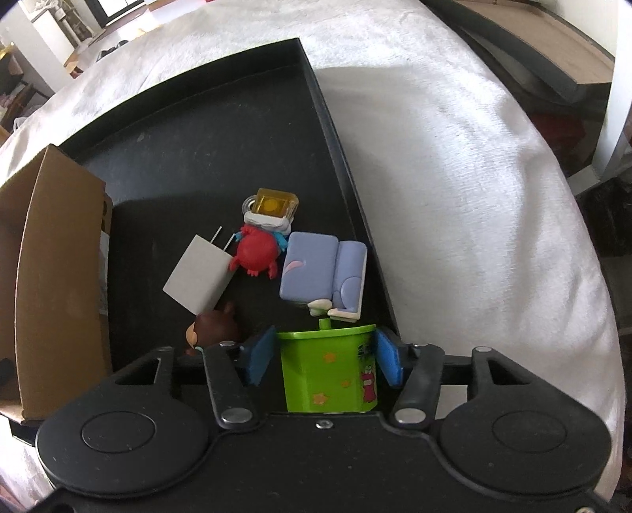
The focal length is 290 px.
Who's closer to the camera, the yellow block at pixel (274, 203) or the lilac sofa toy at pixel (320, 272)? lilac sofa toy
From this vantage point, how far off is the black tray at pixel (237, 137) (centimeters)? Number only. 22.0
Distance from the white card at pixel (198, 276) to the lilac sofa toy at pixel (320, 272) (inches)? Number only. 3.2
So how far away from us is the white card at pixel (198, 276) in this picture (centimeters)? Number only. 17.2
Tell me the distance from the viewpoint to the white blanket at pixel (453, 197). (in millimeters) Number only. 180
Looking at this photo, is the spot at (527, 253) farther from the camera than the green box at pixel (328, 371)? Yep.
